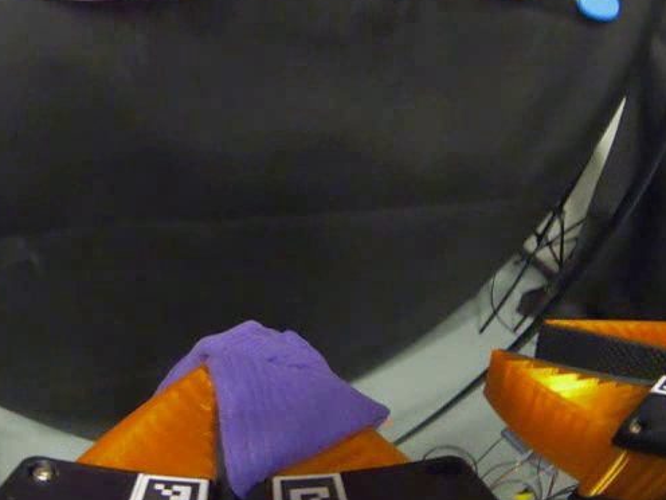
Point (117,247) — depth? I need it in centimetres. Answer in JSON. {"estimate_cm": 47.4}
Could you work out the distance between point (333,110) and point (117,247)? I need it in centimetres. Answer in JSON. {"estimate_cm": 31.9}
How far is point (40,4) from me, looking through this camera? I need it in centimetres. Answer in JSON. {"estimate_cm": 25.8}
